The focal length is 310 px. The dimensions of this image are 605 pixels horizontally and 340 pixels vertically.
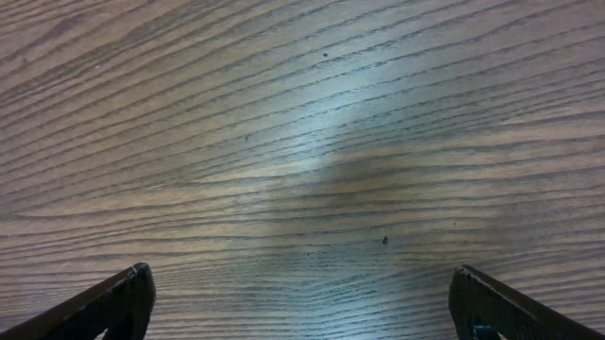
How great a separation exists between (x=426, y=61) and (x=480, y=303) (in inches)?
5.05

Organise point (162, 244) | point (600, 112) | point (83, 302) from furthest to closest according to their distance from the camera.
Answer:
point (162, 244), point (600, 112), point (83, 302)

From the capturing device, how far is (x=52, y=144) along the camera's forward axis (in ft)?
0.68

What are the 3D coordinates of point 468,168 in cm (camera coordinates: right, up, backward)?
(9.2, 0.0, -16.6)

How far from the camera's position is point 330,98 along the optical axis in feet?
0.57

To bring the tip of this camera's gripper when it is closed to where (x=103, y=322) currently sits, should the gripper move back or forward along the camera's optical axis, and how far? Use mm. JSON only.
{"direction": "back", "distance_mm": 23}

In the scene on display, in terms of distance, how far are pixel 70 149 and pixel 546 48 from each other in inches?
11.44

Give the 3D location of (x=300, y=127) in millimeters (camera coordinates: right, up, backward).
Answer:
(0, 24, -179)

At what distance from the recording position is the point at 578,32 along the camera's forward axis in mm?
152

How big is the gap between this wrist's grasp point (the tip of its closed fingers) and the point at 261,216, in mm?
96

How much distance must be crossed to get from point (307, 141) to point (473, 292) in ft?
0.38

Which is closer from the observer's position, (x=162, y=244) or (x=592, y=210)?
(x=592, y=210)

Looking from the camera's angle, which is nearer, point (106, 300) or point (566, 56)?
point (106, 300)

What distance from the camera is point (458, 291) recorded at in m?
0.09

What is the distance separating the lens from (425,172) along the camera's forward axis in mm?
170

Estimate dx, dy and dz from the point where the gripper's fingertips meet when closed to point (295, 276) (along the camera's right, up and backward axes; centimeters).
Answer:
(-0.2, -3.1, -9.3)

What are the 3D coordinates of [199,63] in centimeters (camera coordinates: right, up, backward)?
(-6.1, 6.4, -18.6)

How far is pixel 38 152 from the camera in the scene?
0.21 metres

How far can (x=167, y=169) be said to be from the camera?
0.20 m

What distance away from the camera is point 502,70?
0.521 feet

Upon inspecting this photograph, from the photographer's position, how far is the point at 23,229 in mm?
218

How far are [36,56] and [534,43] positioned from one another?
0.30m

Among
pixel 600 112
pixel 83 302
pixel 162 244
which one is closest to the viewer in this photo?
pixel 83 302

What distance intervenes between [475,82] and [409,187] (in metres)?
0.07

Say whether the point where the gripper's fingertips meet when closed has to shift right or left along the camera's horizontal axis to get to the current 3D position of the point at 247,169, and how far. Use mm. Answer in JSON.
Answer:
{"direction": "left", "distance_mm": 32}

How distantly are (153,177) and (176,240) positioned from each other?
0.143 ft

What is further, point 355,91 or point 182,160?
point 182,160
